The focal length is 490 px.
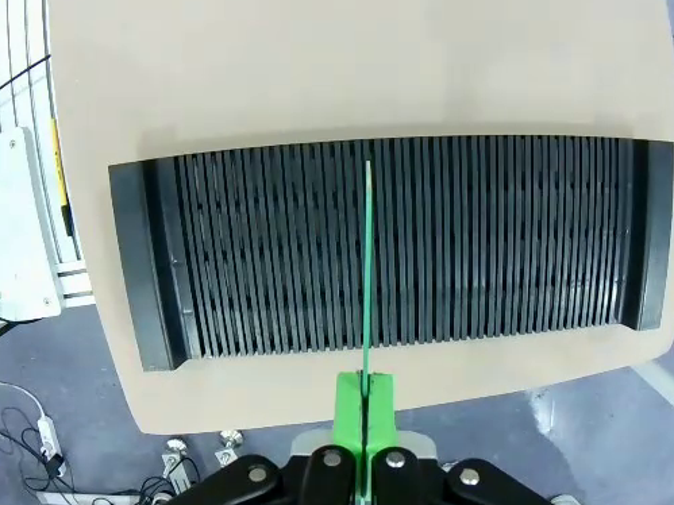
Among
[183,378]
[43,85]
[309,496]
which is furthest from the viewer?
[43,85]

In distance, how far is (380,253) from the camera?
0.40m

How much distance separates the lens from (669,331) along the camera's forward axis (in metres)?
0.44

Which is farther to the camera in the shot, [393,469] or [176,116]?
[176,116]

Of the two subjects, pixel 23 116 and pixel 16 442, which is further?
pixel 16 442

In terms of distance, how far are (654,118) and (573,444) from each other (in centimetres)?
151.7

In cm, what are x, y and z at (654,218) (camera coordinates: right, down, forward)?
(28.4, -3.4, 36.7)

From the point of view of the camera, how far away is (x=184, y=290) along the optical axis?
39.6 centimetres

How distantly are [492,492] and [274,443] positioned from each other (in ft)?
5.03

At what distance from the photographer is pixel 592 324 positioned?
413 mm

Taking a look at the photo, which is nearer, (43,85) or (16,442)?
(43,85)

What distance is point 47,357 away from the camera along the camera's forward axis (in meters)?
1.41

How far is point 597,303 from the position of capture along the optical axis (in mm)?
407

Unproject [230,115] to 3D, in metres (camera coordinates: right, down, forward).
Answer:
(-0.090, -0.116, 0.389)

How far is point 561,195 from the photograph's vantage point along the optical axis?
383mm

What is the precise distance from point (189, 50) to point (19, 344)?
149.6 centimetres

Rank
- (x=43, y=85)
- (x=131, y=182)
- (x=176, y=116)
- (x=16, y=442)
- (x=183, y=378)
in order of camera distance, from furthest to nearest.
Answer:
(x=16, y=442)
(x=43, y=85)
(x=183, y=378)
(x=176, y=116)
(x=131, y=182)

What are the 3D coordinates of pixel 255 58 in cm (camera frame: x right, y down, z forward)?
(-6.8, -16.2, 37.8)

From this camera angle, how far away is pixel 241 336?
0.41 meters

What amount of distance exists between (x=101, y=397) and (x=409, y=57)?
150.7 centimetres

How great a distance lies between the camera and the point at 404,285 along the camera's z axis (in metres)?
0.40

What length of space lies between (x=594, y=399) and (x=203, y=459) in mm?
1372

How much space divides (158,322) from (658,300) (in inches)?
17.81
